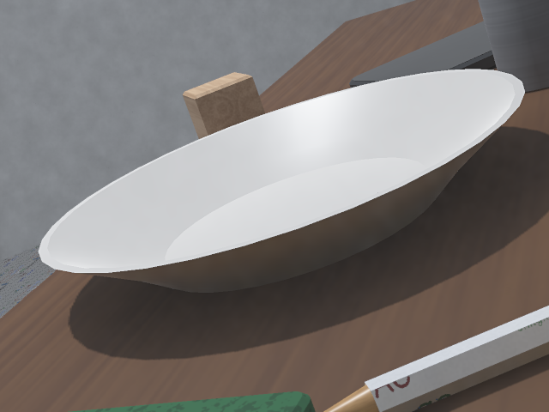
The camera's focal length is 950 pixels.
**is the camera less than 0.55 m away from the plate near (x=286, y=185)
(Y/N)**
Y

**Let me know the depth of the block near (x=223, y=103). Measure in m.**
0.465 m

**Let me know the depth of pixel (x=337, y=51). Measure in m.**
0.656 m

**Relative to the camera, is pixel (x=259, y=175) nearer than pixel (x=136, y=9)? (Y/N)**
Y

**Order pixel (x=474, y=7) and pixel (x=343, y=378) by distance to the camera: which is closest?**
pixel (x=343, y=378)

